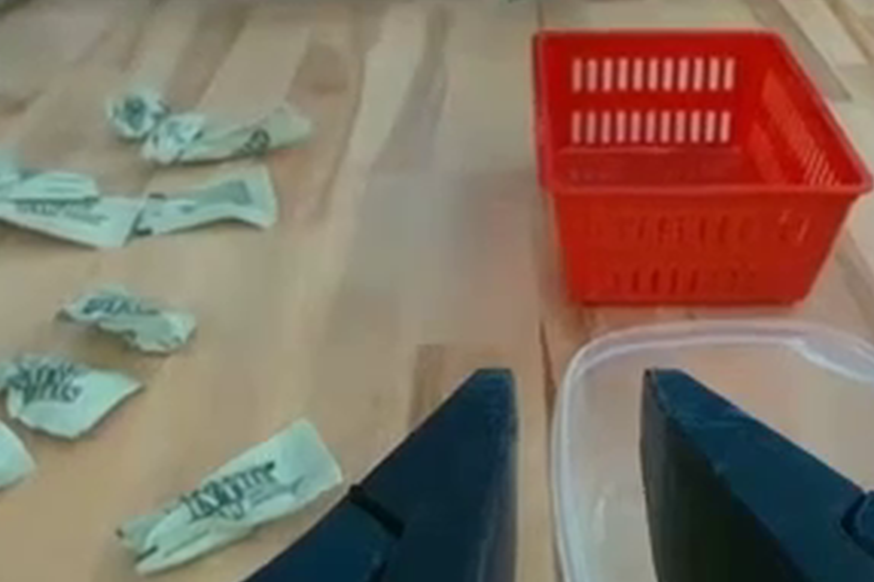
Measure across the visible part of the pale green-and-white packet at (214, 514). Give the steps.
Physical span ≈ 5.9 cm
Edges: (135, 561), (326, 449)
Apparent span = √((326 - 135)² + (561 - 449)²) = 221 px
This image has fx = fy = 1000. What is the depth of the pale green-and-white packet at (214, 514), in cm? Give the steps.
Depth = focal length × physical span / apparent span = 1000 × 5.9 / 221 = 26.7 cm
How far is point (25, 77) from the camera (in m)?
0.560
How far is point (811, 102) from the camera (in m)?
0.390
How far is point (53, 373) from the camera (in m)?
0.328
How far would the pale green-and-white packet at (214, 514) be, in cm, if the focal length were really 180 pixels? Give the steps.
Depth = focal length × physical span / apparent span = 180 × 5.9 / 221 = 4.8 cm
